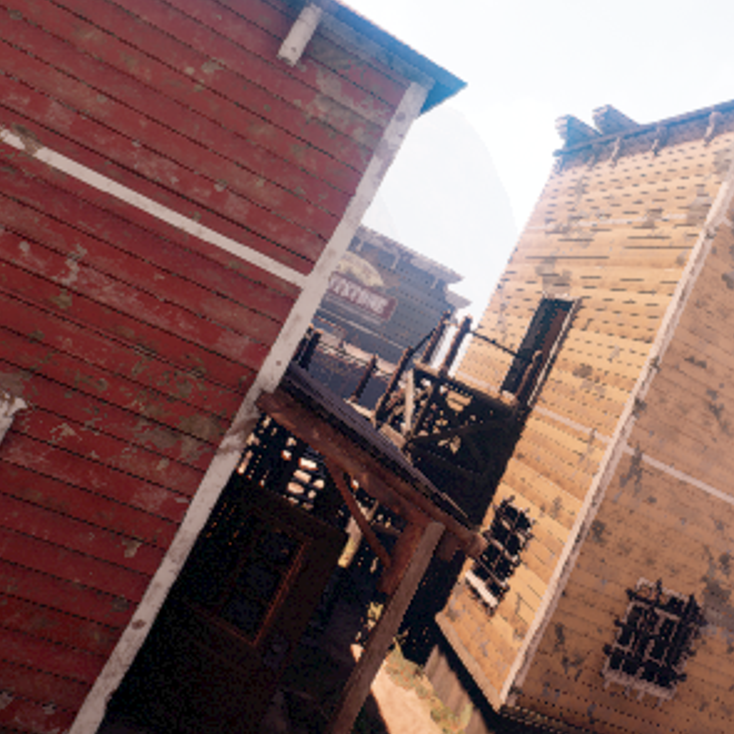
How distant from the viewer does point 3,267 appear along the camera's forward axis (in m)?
6.38

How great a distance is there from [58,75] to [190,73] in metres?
0.92

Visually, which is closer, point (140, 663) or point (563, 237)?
point (140, 663)

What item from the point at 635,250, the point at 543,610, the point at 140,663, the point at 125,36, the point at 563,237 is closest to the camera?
the point at 125,36

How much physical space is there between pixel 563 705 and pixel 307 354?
8.11 metres

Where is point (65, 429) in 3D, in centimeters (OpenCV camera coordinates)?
(-216, 38, 663)

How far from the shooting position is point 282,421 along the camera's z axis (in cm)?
676

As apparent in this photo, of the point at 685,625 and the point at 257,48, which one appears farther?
the point at 685,625

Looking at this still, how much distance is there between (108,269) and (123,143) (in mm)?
980

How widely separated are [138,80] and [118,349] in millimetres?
2076

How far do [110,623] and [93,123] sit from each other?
150 inches

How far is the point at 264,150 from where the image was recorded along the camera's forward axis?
21.6 feet

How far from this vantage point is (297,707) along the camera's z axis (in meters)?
10.0

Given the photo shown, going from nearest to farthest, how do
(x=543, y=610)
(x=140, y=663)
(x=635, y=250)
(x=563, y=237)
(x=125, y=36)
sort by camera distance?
(x=125, y=36) < (x=140, y=663) < (x=543, y=610) < (x=635, y=250) < (x=563, y=237)

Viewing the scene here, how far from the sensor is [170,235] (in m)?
6.54

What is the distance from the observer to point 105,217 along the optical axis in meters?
6.45

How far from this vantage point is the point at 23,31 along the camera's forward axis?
6.14 m

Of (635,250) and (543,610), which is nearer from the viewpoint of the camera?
(543,610)

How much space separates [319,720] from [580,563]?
4354mm

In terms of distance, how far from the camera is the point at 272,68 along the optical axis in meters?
6.50

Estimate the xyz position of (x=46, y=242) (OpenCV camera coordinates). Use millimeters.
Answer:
(-2309, -991, 6387)

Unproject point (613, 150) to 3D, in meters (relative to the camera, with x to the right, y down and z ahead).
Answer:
(5.50, -4.85, 16.59)

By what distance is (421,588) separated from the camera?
16.2 meters
